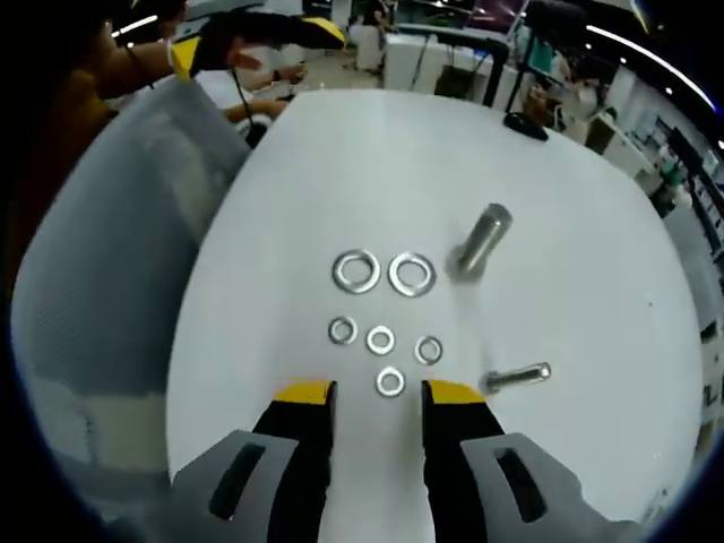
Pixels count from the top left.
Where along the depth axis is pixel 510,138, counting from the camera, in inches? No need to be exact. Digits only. 12
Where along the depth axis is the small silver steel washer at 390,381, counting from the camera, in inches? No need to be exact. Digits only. 5
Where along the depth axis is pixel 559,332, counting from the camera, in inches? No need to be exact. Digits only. 6
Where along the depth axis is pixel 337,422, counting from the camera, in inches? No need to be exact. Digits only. 5
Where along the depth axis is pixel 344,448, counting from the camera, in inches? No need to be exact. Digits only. 5
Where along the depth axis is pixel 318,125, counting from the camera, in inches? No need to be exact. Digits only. 11
